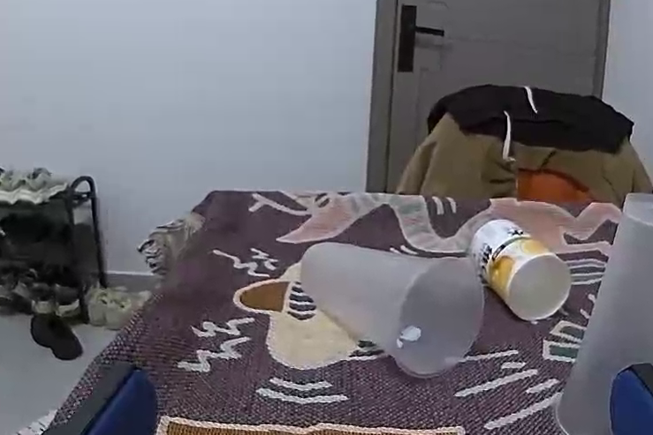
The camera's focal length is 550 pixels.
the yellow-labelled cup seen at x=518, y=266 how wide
6.0 centimetres
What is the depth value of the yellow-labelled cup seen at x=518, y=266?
45.4 centimetres
